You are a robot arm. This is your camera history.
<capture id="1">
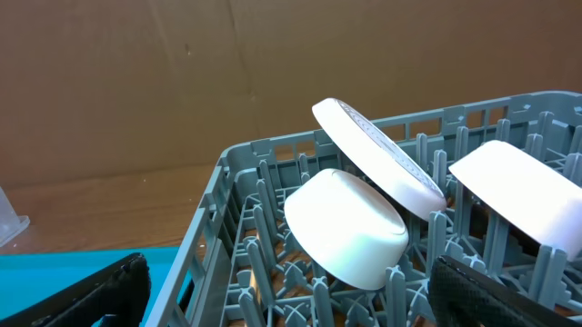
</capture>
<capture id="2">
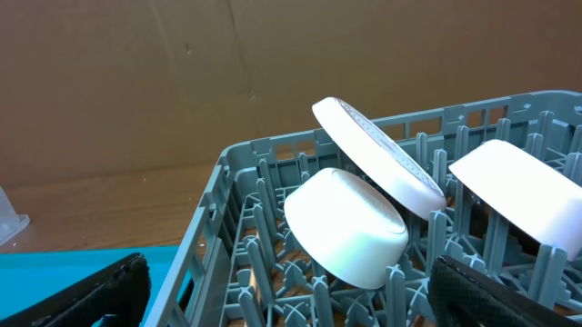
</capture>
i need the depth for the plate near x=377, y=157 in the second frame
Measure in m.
~0.252 m.
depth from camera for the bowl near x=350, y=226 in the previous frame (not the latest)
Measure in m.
~0.224 m.
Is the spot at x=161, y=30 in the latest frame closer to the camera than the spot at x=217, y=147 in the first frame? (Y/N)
Y.
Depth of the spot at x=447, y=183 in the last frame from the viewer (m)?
~0.376 m.
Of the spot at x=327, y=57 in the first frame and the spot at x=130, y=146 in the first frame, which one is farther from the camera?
The spot at x=130, y=146 in the first frame.
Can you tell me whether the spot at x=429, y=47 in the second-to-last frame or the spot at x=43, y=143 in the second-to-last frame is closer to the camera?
The spot at x=429, y=47 in the second-to-last frame.
